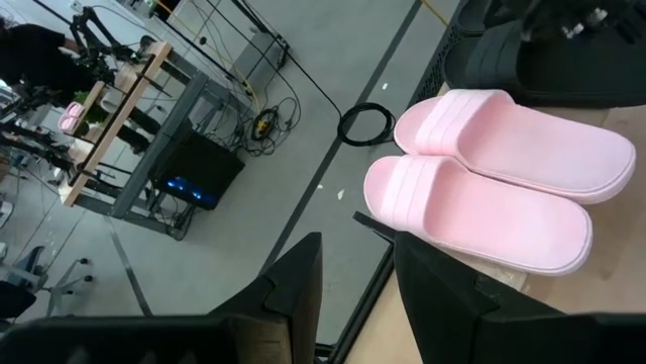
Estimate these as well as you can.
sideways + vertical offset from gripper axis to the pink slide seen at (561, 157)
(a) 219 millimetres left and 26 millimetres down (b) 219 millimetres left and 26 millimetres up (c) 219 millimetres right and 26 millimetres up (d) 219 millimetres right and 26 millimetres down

d

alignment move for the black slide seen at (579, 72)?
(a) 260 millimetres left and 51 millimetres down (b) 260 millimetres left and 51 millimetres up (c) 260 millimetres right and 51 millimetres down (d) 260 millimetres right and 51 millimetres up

d

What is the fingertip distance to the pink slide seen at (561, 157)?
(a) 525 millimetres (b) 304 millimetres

b

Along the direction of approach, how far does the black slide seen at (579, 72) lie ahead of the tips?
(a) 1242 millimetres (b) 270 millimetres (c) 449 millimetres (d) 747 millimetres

b

